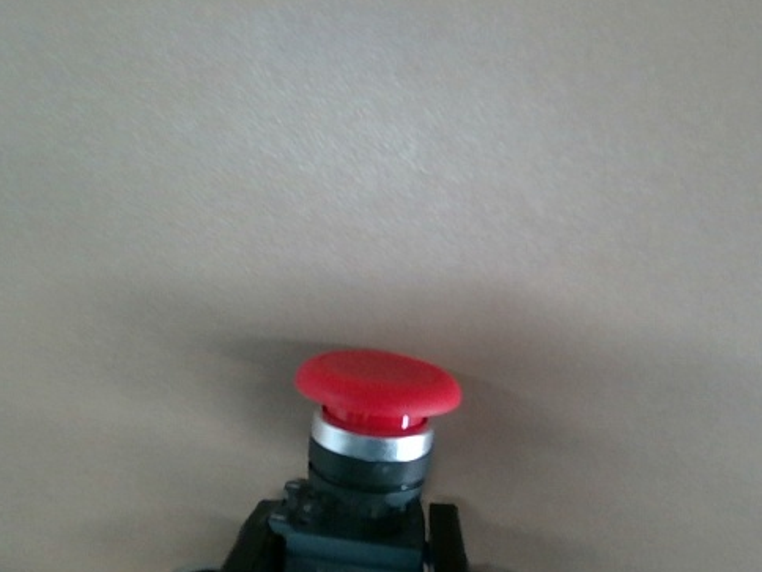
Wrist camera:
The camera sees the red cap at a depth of 14.5 centimeters.
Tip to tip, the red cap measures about 4.0 centimeters.
